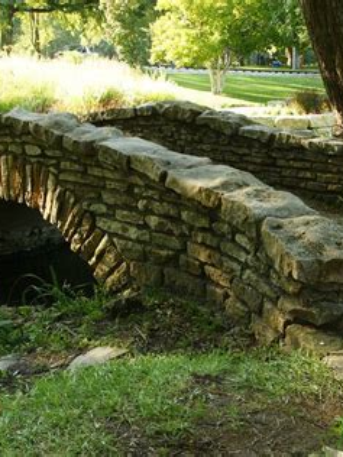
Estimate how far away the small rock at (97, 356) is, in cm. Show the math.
Opposite edges: (68, 365), (127, 350)
Actual size ≈ 35.9 cm
Size in pixels = √((127 - 68)² + (365 - 350)²) = 61 px
Focal length ≈ 740 px
Depth = focal length · actual size / size in pixels = 740 · 35.9 / 61 = 435.5 cm
